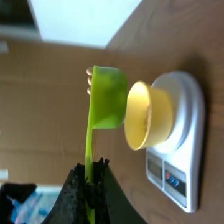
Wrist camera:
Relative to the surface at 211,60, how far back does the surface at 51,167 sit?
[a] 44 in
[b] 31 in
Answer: b
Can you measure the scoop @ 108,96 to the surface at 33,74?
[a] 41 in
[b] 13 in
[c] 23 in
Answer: a
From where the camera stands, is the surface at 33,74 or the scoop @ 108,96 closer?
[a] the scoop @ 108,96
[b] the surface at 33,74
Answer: a
